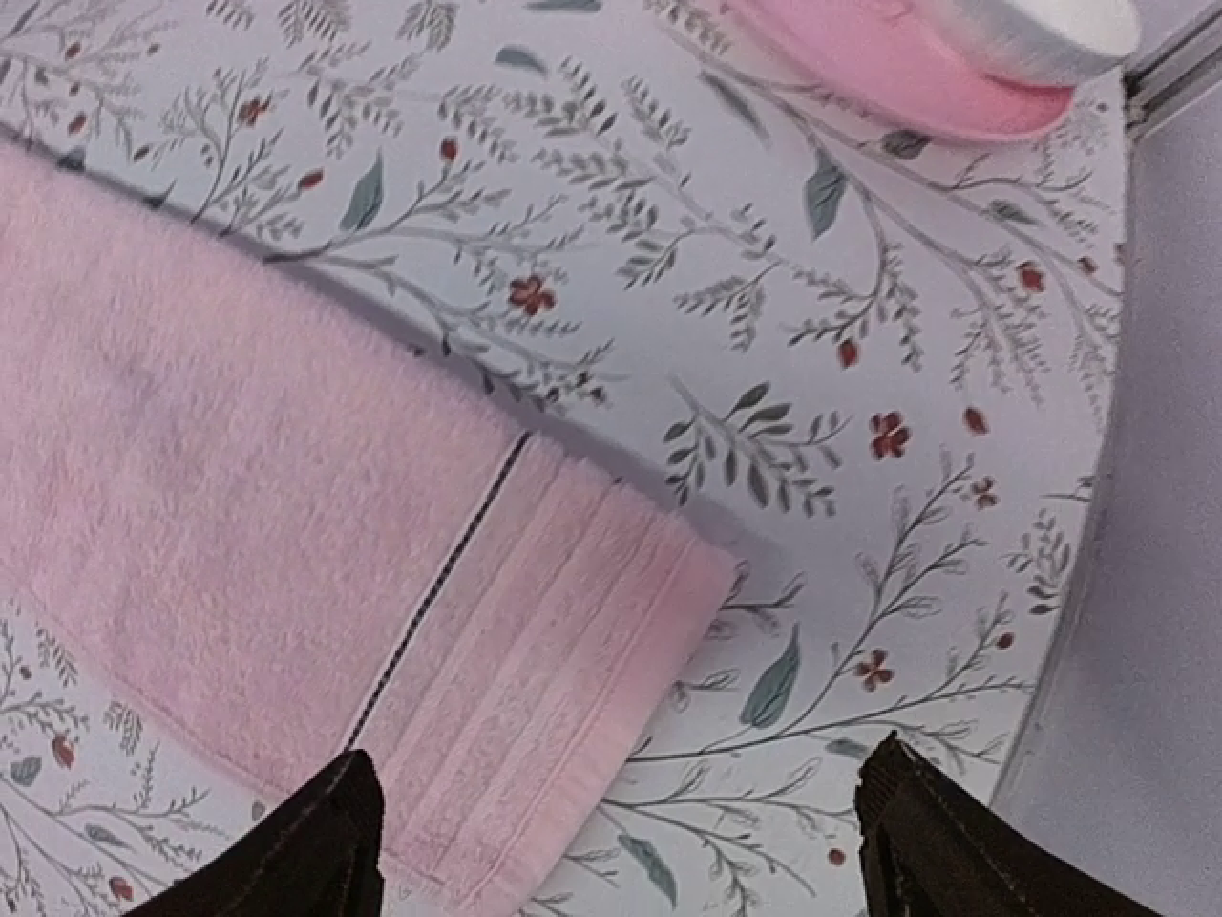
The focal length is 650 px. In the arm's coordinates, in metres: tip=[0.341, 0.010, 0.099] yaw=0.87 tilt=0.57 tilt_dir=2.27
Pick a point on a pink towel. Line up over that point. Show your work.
Pink towel: at (298, 539)
Spot straight below the gripper: (587, 670)
Gap right in the picture ~ -0.089 m
Gap up in the picture ~ 0.040 m
Picture right, in the arm's axes = (cos(yaw), sin(yaw)) = (cos(0.87), sin(0.87)) = (0.645, 0.764)
Picture up, in the arm's axes = (-sin(yaw), cos(yaw)) = (-0.764, 0.645)
Move = gap right * picture right + gap up * picture up = -0.089 * (0.645, 0.764) + 0.040 * (-0.764, 0.645) = (-0.088, -0.042) m
Goal = tip + move = (0.341, 0.010) + (-0.088, -0.042) = (0.253, -0.032) m
Length of the move = sqrt((-0.088)**2 + (-0.042)**2) = 0.098 m
Already lined up (within 0.02 m)? 0.098 >= 0.02, so no
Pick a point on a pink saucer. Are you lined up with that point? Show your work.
Pink saucer: at (867, 48)
Spot straight below the gripper: (587, 670)
Gap right in the picture ~ 0.121 m
Gap up in the picture ~ 0.237 m
Picture right, in the arm's axes = (cos(yaw), sin(yaw)) = (cos(0.87), sin(0.87)) = (0.645, 0.764)
Picture up, in the arm's axes = (-sin(yaw), cos(yaw)) = (-0.764, 0.645)
Move = gap right * picture right + gap up * picture up = 0.121 * (0.645, 0.764) + 0.237 * (-0.764, 0.645) = (-0.103, 0.245) m
Goal = tip + move = (0.341, 0.010) + (-0.103, 0.245) = (0.238, 0.255) m
Length of the move = sqrt((-0.103)**2 + 0.245**2) = 0.266 m
Lined up (within 0.02 m)? 0.266 >= 0.02, so no
